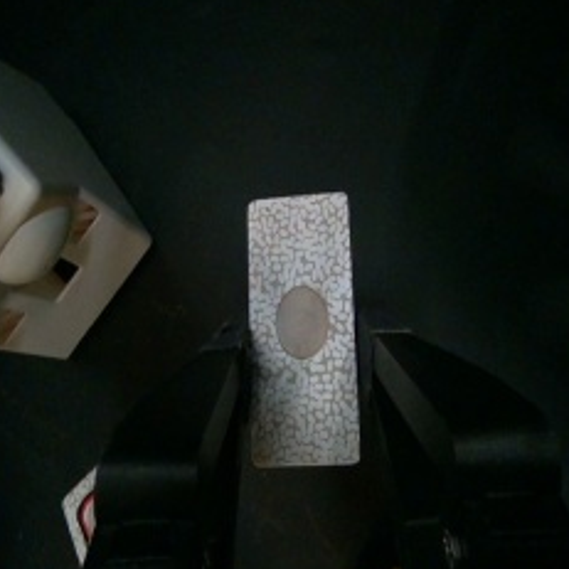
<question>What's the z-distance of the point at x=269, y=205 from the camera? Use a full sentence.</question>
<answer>The camera sees the point at x=269, y=205 at a depth of 13.2cm.</answer>
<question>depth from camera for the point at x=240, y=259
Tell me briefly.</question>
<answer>The camera is separated from the point at x=240, y=259 by 21.7cm.</answer>
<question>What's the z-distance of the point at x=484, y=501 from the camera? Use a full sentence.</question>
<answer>In camera coordinates, the point at x=484, y=501 has a depth of 7.1cm.</answer>
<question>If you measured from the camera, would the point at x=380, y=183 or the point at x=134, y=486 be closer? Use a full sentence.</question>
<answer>The nearer to the camera, of the point at x=380, y=183 and the point at x=134, y=486, is the point at x=134, y=486.</answer>
